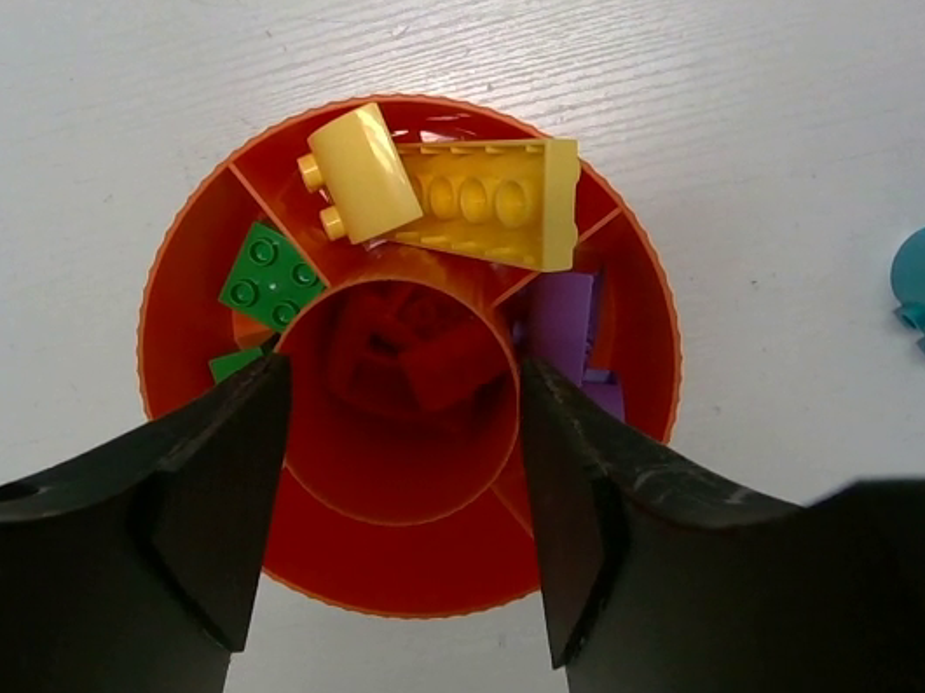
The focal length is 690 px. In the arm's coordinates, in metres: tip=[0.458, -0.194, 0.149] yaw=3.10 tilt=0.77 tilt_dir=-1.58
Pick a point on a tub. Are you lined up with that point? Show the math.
Tub: at (405, 583)
Where the gripper would land if lowered straight down: (411, 343)
Error right in the image ≈ -0.003 m
Error up in the image ≈ -0.078 m
Image right, in the arm's axes = (cos(yaw), sin(yaw)) = (cos(3.10), sin(3.10)) = (-0.999, 0.042)
Image up, in the arm's axes = (-sin(yaw), cos(yaw)) = (-0.042, -0.999)
Move = error right × image right + error up × image up = -0.003 × (-0.999, 0.042) + (-0.078) × (-0.042, -0.999) = (0.006, 0.078) m
Goal = tip + move = (0.458, -0.194) + (0.006, 0.078) = (0.464, -0.116) m
Distance to move = √(0.006² + 0.078²) = 0.078 m
Lined up (within 0.02 m)? 0.078 ≥ 0.02, so no
